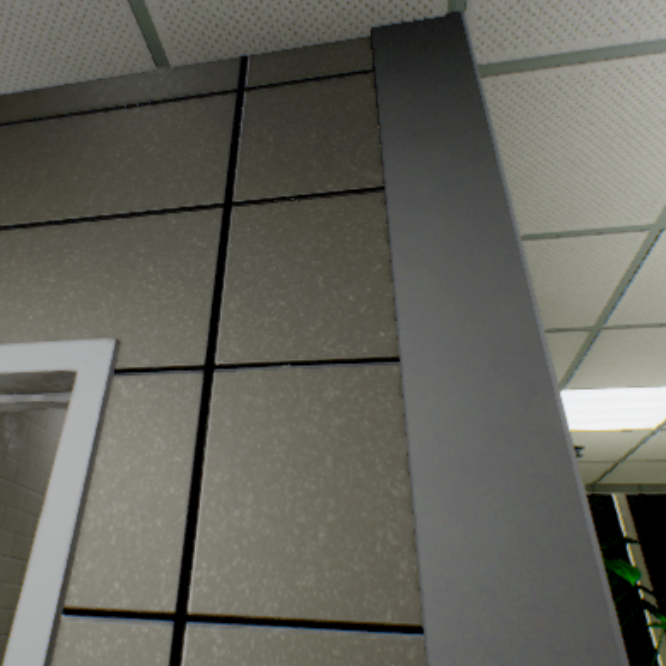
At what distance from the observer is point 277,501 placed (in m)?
1.11

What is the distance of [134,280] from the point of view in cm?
140

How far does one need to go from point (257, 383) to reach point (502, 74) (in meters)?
1.47

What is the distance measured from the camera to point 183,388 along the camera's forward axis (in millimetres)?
1240

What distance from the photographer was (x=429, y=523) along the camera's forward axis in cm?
104

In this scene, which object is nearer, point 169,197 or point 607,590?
point 607,590

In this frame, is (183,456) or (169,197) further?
(169,197)

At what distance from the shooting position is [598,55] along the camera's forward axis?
1.91m

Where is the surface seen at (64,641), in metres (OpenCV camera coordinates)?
(-0.51, 0.57, 1.02)

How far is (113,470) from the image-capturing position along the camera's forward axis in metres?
1.17

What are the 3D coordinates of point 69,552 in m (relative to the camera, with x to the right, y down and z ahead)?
(-0.52, 0.43, 1.05)

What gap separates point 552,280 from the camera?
10.2 ft

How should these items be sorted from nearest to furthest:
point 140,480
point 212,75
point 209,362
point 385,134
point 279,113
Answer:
point 140,480, point 209,362, point 385,134, point 279,113, point 212,75

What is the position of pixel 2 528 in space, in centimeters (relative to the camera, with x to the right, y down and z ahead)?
(-250, 147, 399)

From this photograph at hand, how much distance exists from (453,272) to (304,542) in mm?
659

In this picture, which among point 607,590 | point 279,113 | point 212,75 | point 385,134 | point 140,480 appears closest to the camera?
point 607,590

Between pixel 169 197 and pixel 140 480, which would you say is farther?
pixel 169 197

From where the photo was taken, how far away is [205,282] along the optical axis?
1.37 m

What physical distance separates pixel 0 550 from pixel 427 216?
4.23 metres

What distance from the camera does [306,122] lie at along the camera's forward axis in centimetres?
161

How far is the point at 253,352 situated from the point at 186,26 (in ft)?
3.90

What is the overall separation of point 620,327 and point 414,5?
2.64m

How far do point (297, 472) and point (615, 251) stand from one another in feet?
7.88
